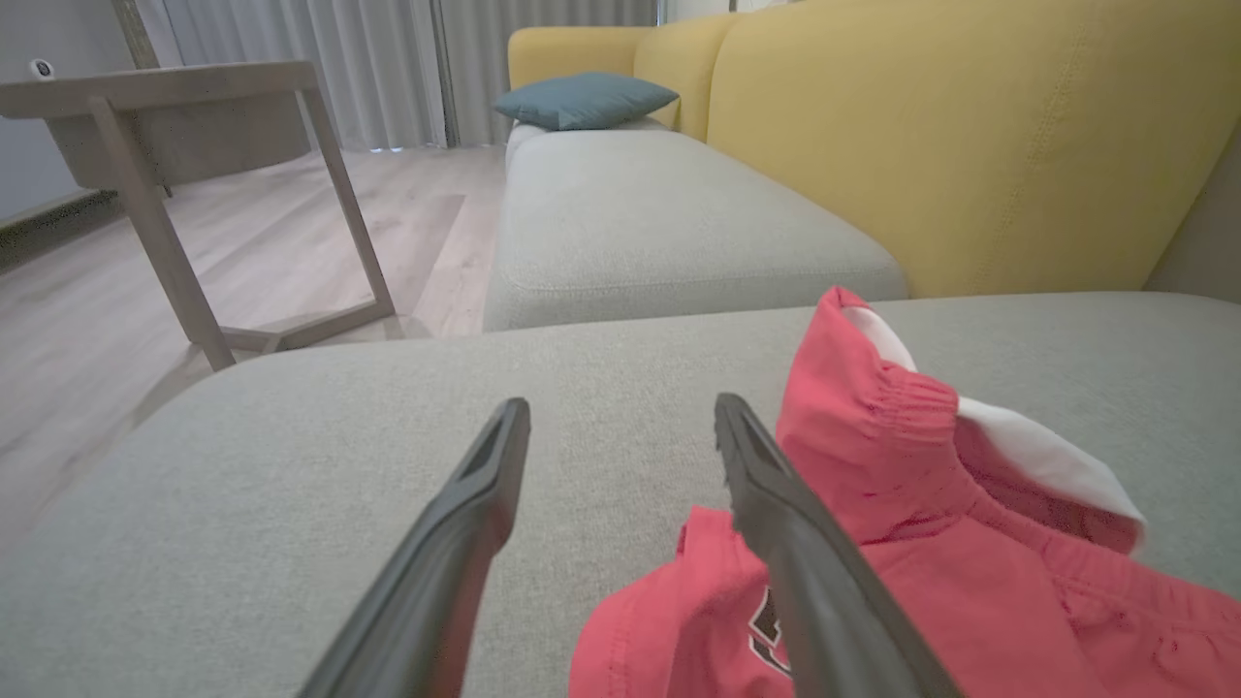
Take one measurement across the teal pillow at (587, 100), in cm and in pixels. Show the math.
True size ~ 63.8 cm
Edges: (494, 106), (677, 95)
Size in the image = sqrt((677 - 494)**2 + (106 - 95)**2) = 183 px
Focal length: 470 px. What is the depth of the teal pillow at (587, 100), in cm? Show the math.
Distance from the camera = focal length * true size / size in the image = 470 * 63.8 / 183 = 163.9 cm
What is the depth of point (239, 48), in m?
2.814
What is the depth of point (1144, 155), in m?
0.499
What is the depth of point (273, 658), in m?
0.177
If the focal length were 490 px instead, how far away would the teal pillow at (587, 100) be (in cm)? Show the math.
Distance from the camera = focal length * true size / size in the image = 490 * 63.8 / 183 = 170.8 cm
